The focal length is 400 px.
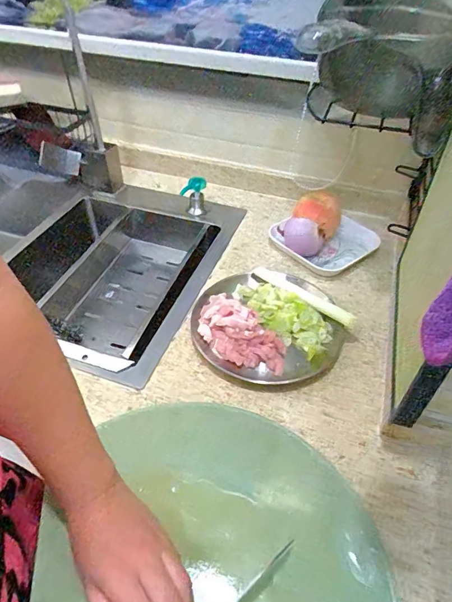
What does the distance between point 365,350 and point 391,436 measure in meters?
0.125

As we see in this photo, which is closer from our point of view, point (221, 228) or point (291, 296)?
point (291, 296)

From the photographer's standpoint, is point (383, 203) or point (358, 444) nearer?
point (358, 444)

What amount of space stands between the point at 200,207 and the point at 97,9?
0.375m

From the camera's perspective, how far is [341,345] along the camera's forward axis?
52.0 centimetres

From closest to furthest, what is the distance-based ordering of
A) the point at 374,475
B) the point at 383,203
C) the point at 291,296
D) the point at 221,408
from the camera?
the point at 374,475 < the point at 221,408 < the point at 291,296 < the point at 383,203

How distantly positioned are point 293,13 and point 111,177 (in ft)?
1.369

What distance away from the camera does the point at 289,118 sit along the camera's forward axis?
2.284 feet

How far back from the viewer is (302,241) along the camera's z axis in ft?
2.063

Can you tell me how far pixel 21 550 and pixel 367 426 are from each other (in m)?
0.357

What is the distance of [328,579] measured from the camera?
35.8cm

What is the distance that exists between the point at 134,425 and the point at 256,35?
589 millimetres

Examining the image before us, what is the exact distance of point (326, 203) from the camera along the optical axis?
0.650 m

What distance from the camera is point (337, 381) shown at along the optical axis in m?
0.491

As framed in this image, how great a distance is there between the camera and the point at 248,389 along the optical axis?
0.477 metres

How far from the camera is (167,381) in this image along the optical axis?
486 mm

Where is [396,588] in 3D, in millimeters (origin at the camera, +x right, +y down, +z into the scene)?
(145, 243, 342)

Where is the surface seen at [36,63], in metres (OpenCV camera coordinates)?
(-0.374, -0.470, 0.797)

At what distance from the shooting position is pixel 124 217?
78.1cm

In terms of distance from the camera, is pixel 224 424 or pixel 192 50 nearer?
pixel 224 424

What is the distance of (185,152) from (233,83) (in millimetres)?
159

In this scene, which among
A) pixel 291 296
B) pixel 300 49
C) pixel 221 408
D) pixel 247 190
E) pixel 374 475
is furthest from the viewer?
pixel 247 190

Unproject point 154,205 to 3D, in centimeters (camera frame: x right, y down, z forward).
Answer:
(-13.4, -17.9, 75.8)
